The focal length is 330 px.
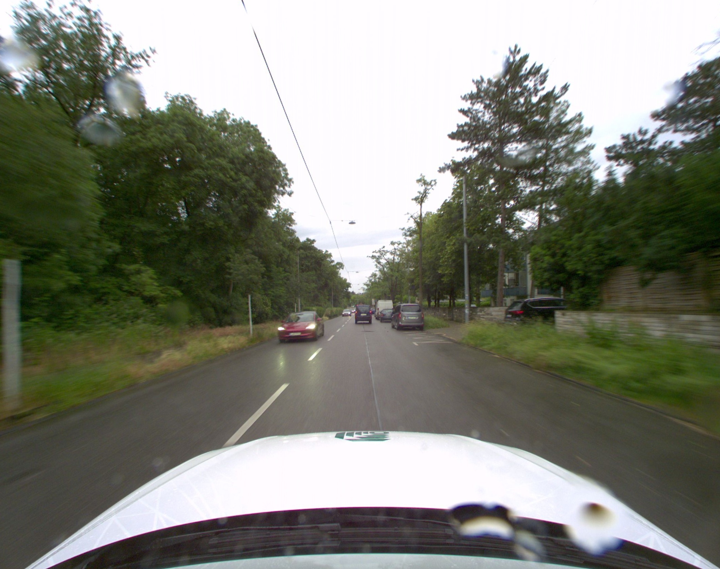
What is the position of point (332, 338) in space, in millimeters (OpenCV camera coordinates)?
(-1361, 2659, 16124)

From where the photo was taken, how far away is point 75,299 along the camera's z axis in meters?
12.7

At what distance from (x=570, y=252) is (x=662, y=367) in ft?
28.9

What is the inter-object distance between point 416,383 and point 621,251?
7835mm

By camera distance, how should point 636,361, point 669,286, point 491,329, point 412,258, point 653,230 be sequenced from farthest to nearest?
point 412,258 > point 491,329 > point 653,230 > point 669,286 > point 636,361

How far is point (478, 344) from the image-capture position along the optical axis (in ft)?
40.4

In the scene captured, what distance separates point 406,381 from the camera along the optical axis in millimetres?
6655

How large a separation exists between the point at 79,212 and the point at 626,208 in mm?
14467

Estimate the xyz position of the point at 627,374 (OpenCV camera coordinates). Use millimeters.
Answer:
(4639, 1544, 5682)

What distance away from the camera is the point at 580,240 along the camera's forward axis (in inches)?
489

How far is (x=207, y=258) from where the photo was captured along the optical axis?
74.8 feet

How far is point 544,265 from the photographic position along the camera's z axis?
1368cm

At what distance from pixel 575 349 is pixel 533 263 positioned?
28.4ft

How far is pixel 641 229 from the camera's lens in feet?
34.7

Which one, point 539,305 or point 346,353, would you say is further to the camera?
point 539,305

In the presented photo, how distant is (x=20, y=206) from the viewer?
491cm

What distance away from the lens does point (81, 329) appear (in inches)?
488

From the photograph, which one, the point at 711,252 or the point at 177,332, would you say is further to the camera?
the point at 177,332

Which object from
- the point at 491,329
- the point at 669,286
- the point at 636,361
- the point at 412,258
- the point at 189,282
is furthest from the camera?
the point at 412,258

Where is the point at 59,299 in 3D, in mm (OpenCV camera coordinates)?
(-11372, 578, 12397)

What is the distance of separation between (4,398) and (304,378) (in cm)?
474

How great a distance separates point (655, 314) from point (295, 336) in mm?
13236

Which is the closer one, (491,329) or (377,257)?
(491,329)
